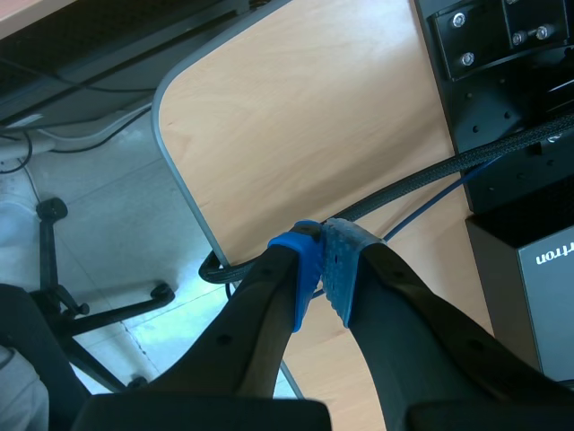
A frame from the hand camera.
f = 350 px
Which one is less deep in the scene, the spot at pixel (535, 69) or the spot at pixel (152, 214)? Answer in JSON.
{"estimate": "spot at pixel (535, 69)"}

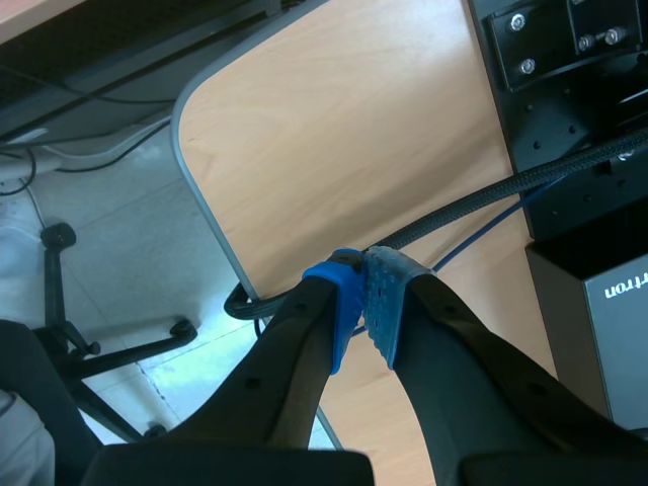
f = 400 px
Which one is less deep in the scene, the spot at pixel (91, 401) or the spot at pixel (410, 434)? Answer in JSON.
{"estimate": "spot at pixel (410, 434)"}

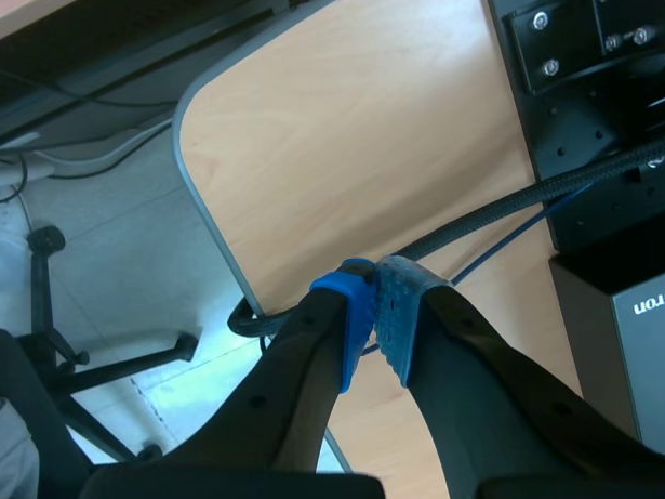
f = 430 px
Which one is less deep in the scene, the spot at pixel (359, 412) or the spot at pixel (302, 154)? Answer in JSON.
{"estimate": "spot at pixel (302, 154)"}

